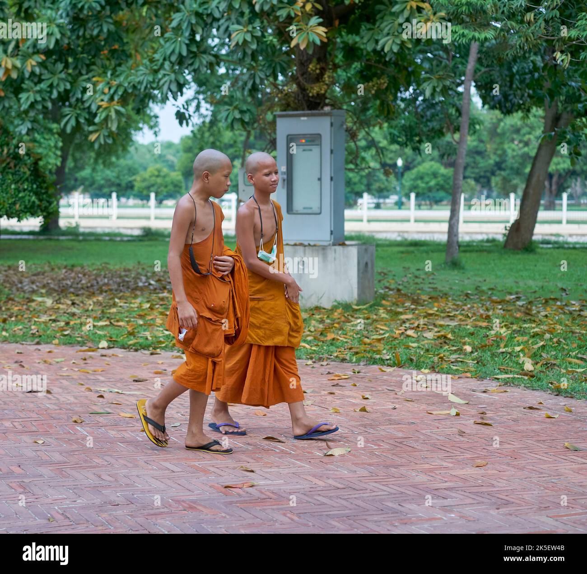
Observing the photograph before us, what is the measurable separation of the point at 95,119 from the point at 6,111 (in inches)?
79.8

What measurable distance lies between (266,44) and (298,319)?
9846mm

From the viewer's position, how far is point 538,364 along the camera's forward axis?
833 cm

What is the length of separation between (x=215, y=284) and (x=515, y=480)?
6.78 ft

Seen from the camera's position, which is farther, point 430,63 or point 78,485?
point 430,63

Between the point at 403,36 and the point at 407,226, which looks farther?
the point at 407,226

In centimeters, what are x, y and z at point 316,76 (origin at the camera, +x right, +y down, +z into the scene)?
(34, -313, 1326)

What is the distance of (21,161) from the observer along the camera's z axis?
21109 mm

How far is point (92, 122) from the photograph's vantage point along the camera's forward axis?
13969 millimetres

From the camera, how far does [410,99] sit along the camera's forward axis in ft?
74.4

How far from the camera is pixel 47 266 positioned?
20406 mm

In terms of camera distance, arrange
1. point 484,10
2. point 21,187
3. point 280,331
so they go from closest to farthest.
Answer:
point 280,331
point 484,10
point 21,187

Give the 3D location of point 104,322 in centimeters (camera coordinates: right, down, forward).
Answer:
(-241, 46, 1139)

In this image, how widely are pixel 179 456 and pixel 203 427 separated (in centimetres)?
75

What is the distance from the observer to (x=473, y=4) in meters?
11.9

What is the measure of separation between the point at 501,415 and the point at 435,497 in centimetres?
215

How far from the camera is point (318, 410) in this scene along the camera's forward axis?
6.74 metres

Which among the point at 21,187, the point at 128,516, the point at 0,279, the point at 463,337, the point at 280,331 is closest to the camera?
the point at 128,516

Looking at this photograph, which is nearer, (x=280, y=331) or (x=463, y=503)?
(x=463, y=503)

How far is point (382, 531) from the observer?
158 inches

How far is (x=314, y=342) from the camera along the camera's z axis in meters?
9.88

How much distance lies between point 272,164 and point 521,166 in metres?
55.3

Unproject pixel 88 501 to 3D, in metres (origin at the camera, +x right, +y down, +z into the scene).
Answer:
(-1.02, 1.07, 4.44)
